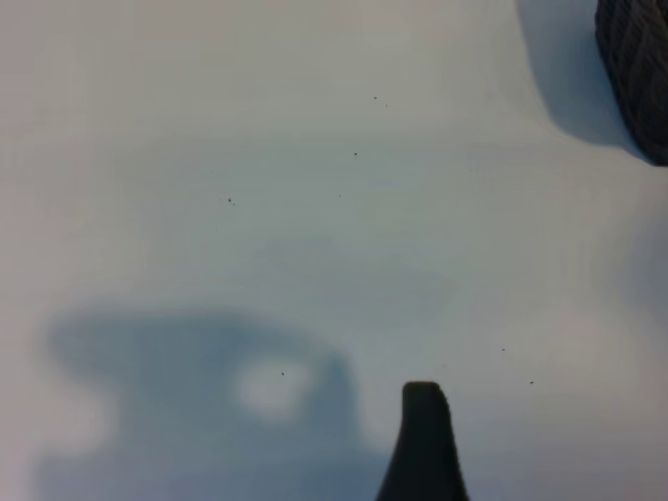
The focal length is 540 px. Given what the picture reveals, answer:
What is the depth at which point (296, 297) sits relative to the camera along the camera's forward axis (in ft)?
0.749

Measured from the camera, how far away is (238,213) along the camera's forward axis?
24.5 centimetres

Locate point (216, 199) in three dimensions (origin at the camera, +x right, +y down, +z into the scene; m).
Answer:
(-0.057, -0.017, 0.248)

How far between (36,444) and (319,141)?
0.172 m

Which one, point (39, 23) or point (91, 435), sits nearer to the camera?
point (91, 435)

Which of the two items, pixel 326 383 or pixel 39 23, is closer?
pixel 326 383

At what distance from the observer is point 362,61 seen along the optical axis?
0.938 ft

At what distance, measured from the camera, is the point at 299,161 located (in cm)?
25.8

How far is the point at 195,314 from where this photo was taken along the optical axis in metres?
0.224

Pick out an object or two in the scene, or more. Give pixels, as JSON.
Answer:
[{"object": "basket", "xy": [636, 73]}]

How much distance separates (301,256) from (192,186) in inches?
2.45

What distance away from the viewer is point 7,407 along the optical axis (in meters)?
0.208

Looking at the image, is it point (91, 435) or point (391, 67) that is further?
point (391, 67)

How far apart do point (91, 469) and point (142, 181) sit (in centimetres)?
12.3

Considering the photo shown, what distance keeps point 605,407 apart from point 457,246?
8.5 cm

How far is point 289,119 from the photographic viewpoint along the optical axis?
0.269m

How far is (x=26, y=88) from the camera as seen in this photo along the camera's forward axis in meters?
0.274

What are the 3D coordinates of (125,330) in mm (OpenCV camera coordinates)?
(-88, 38, 221)
